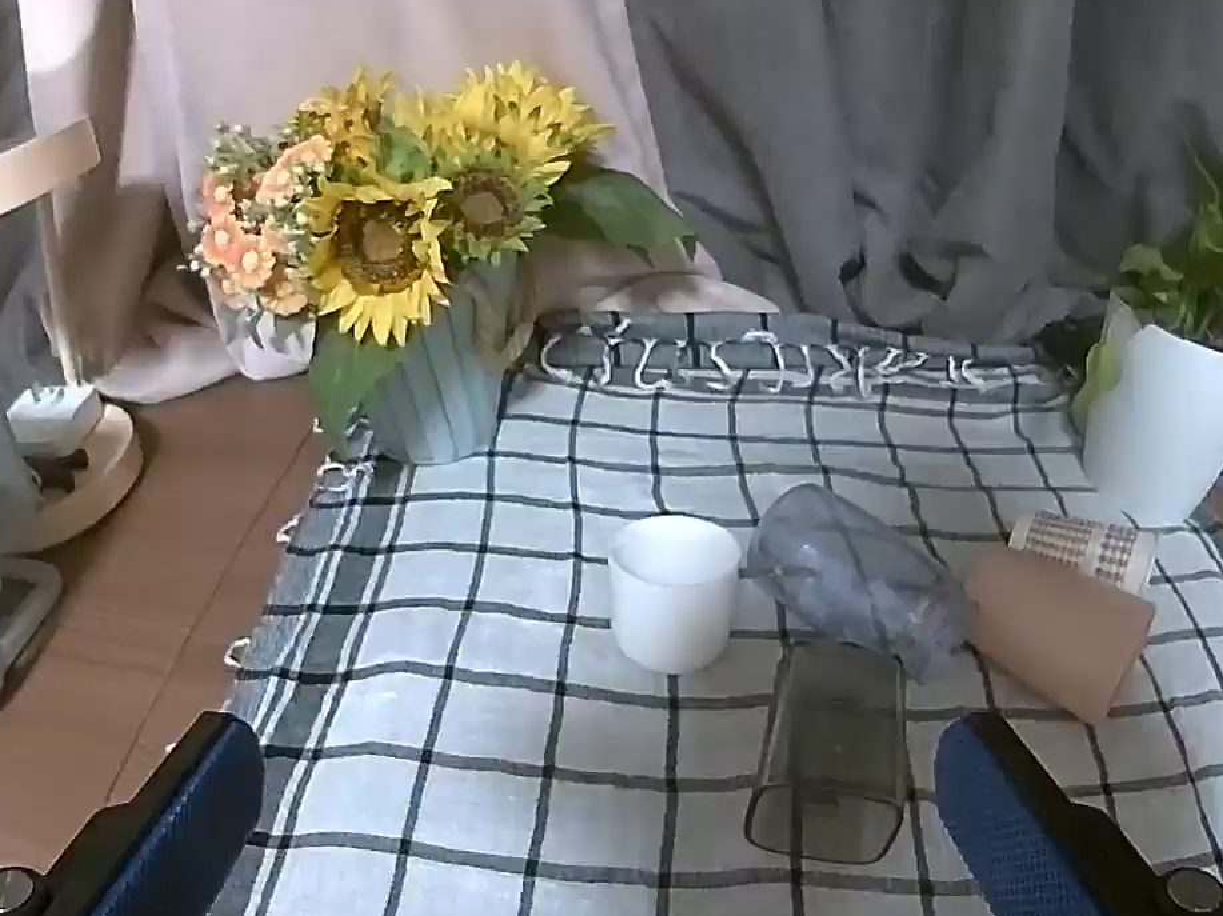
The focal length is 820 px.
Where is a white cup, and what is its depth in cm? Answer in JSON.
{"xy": [674, 588], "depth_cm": 39.0}
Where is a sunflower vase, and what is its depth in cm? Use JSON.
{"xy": [426, 382], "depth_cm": 54.2}
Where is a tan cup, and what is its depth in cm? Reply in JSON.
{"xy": [1062, 630], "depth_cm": 37.6}
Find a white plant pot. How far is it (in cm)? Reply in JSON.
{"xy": [1167, 412], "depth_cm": 47.0}
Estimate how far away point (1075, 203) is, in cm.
59.8
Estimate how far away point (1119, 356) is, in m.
0.474
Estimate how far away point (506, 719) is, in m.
0.407
